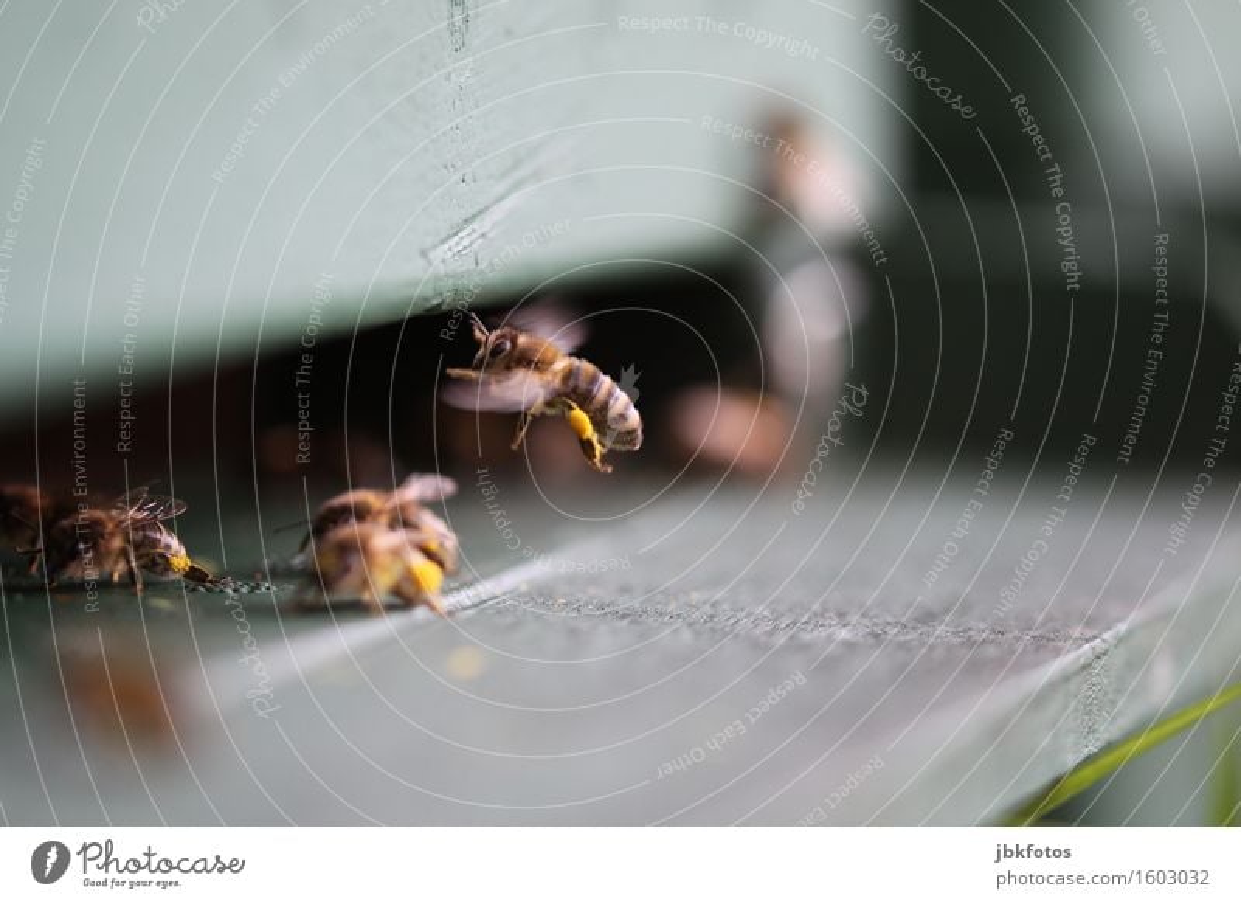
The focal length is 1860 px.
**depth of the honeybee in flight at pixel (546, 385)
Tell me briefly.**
Close to 4.8 in.

